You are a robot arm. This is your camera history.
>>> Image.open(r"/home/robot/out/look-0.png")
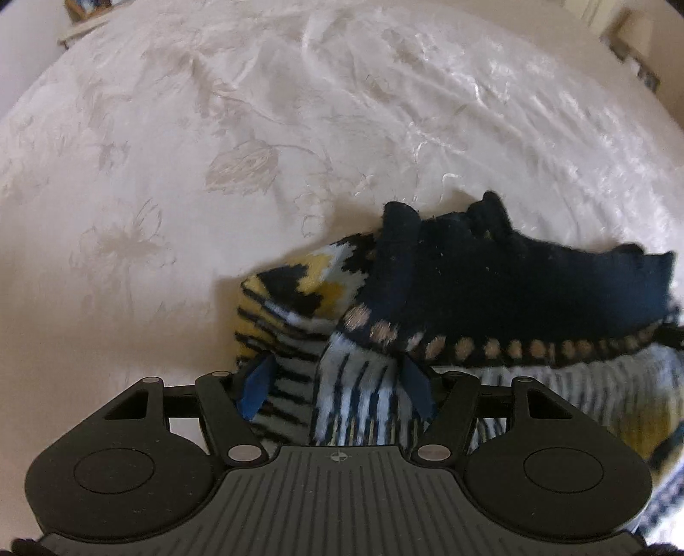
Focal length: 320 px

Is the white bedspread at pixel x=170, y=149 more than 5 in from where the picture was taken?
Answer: Yes.
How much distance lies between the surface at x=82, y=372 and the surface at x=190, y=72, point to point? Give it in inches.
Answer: It's about 11.0 in.
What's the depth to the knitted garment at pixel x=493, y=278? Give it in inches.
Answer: I'd estimate 6.4 in.
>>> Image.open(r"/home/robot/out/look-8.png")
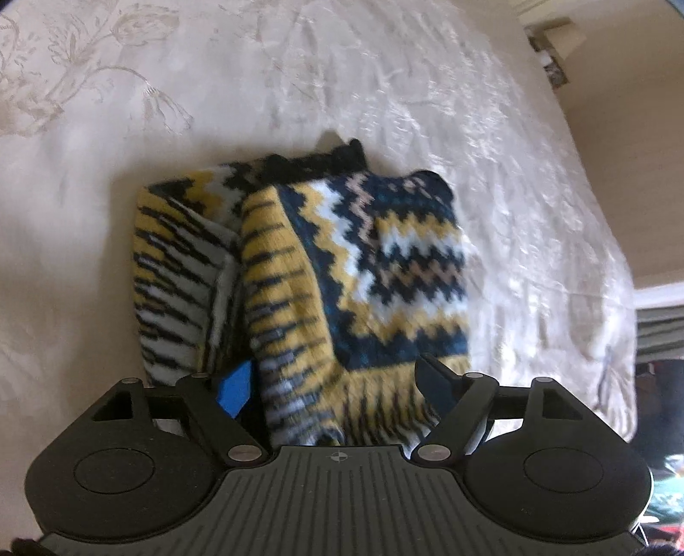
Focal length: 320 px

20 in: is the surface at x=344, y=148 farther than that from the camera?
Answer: No.
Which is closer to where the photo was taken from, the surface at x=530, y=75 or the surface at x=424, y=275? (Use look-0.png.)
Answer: Closer: the surface at x=424, y=275
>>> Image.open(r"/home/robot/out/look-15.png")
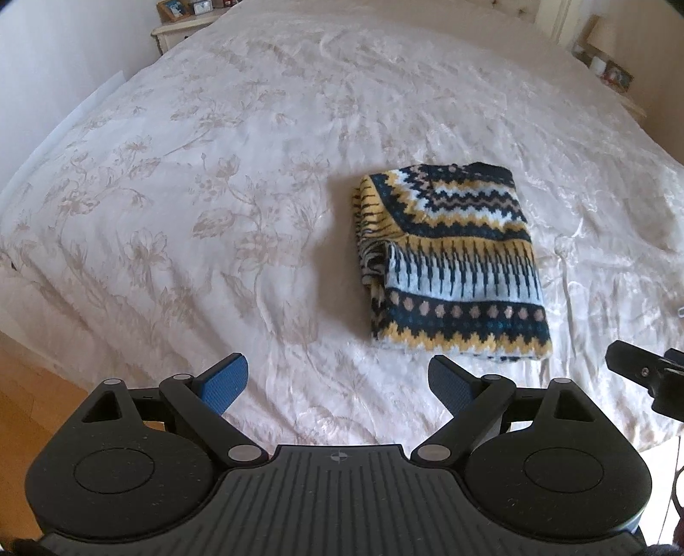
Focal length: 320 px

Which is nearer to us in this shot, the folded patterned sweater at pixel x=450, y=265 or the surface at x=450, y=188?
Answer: The folded patterned sweater at pixel x=450, y=265 is closer.
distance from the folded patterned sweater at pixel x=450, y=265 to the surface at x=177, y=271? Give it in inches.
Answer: Around 11.1 in.
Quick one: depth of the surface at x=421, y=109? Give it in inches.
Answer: 20.2 in.
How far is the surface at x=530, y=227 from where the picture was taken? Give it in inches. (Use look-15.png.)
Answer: It's about 14.8 in away.
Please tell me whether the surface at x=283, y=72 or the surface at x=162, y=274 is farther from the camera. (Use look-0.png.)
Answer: The surface at x=283, y=72.
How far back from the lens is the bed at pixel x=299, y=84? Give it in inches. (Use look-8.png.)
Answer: The depth is 8.5 in.
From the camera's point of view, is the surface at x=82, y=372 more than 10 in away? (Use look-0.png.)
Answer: No.
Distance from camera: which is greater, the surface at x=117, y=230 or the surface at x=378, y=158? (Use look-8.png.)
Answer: The surface at x=378, y=158 sits farther back.
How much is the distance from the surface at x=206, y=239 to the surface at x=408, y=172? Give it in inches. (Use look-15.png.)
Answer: approx 10.1 in
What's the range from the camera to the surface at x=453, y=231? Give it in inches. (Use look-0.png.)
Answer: Estimated at 6.6 in.
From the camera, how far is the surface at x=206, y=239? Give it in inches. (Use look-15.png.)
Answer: 13.2 in or so.
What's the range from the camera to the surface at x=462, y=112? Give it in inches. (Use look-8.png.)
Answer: About 14.1 in from the camera.
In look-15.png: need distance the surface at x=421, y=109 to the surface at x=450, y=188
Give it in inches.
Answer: The distance is about 9.6 in.
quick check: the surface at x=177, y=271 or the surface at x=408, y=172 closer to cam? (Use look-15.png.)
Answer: The surface at x=177, y=271 is closer to the camera.
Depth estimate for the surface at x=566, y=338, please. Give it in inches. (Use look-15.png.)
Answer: 11.8 in from the camera.
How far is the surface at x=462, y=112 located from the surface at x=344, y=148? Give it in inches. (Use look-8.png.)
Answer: It comes to 9.3 in.
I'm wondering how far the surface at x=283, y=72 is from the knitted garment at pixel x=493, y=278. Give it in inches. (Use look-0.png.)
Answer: I get 9.8 in.
